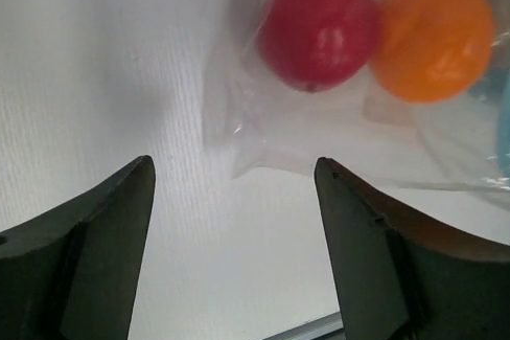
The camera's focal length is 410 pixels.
(1) Seen from the camera, to align the gripper with the orange fruit located at [433, 53], should I move the orange fruit located at [433, 53] right or left? Answer in JSON.
Solution: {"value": "left"}
(2) If I tell someone standing where the camera is to look left of the red fruit located at [319, 32] to find the orange fruit located at [433, 53], is that correct advice? Answer in JSON.
Solution: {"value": "no"}
